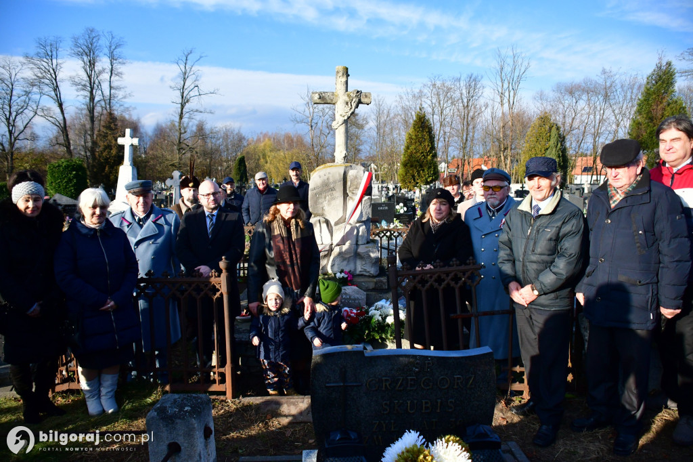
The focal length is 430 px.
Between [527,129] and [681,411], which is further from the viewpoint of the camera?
[527,129]

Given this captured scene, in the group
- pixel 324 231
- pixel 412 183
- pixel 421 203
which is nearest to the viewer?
pixel 324 231

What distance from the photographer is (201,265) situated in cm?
419

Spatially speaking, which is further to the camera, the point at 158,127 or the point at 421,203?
the point at 158,127

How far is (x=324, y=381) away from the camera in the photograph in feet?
8.18

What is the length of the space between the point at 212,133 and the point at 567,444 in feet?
127

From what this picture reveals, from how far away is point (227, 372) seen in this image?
3.65 metres

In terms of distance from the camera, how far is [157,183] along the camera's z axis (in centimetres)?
4434

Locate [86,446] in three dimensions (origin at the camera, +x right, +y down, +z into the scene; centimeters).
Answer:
(-180, 149, 300)

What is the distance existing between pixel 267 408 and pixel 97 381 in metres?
1.38

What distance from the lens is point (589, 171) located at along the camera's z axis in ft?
161

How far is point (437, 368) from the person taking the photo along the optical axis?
8.36 ft

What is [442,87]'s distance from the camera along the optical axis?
30.6 metres

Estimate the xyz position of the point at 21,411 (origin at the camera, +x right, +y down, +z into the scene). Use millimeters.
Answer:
(-2661, 1479, 3559)

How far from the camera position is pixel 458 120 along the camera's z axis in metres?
31.8

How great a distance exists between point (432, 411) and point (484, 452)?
1.14 feet

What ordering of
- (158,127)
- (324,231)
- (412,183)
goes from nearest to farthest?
(324,231), (412,183), (158,127)

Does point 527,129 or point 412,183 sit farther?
point 527,129

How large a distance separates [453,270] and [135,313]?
8.59 ft

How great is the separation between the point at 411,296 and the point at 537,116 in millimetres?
35225

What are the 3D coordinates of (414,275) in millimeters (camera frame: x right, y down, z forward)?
(556, 362, 3547)

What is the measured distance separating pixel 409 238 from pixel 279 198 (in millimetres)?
1286

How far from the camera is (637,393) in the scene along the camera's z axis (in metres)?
2.88
